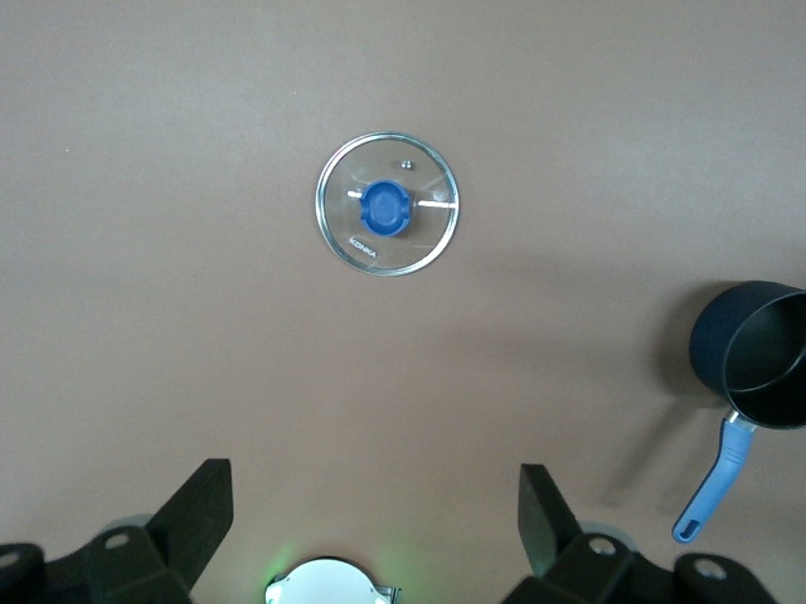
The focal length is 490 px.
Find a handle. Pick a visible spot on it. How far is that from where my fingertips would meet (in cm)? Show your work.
Where the fingertips would meet: pixel (376, 491), depth: about 16.4 cm
Handle: pixel (737, 430), depth: about 58.3 cm
Ahead = object depth - fingertip depth = 58.3 - 16.4 = 41.9 cm
Right of the fingertips: about 40.9 cm
Down from the fingertips: about 8.7 cm
Straight-line distance = sqrt(ahead^2 + right^2 + down^2) = sqrt(41.9^2 + 40.9^2 + 8.7^2) = 59.2 cm
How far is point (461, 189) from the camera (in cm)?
59.3
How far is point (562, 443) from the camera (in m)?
0.675
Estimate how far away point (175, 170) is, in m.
0.588
